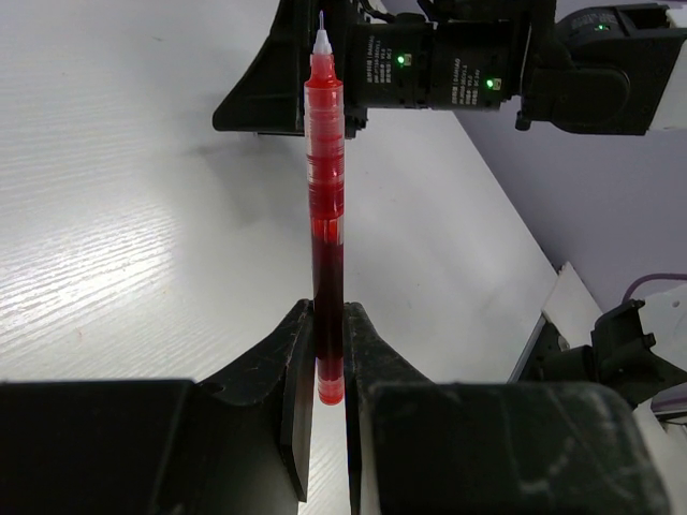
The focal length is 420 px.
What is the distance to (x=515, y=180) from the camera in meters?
0.728

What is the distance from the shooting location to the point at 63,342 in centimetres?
22.2

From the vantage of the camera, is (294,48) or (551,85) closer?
(551,85)

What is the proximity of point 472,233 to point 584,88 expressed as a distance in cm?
32.7

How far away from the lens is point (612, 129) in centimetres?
25.7

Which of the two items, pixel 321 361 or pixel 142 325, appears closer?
pixel 321 361

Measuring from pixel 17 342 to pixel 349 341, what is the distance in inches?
7.85

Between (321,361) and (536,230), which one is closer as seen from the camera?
(321,361)

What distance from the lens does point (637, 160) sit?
618mm

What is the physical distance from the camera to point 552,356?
1.656 ft

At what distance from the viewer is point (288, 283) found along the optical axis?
13.04 inches

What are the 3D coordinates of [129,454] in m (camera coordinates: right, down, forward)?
(-0.016, 0.014, 0.031)

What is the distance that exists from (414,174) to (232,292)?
312mm

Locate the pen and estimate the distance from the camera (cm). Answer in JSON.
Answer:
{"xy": [324, 205], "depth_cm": 11.2}

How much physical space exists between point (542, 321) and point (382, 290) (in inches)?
12.20

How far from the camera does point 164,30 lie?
356 millimetres

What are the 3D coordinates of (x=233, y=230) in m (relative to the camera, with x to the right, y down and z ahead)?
(-0.086, -0.025, 0.319)

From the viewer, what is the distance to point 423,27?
267mm
